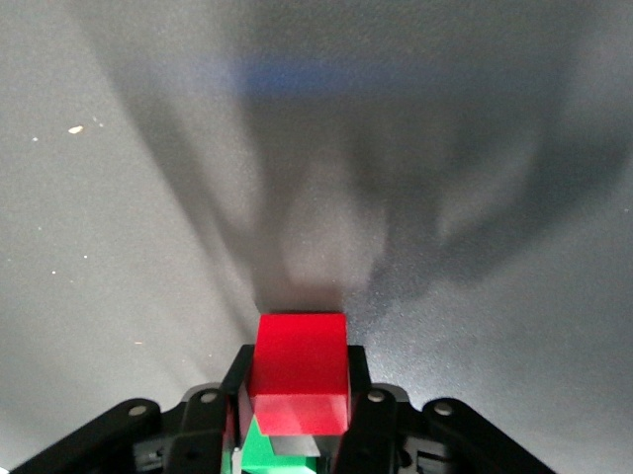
Work out how far the spot at pixel column 414, row 29 is from the spot at pixel column 261, row 280. Answer in cm. A rough figure will do. Digits only. 10
Work out how far the spot at pixel column 86, row 388 is from the spot at pixel column 316, row 32. Answer in cm. A rough figure will do. Digits only. 24
Work out how far the spot at pixel column 599, row 100 is from the spot at pixel column 190, row 213. Answer in cm. A rough figure will do. Digits only. 12
Depth comparison between the spot at pixel column 361, row 50 and the spot at pixel column 86, row 388: which is farther? spot at pixel column 86, row 388
Would the spot at pixel column 316, row 32 be more than 4 cm from the camera in this shot? Yes.
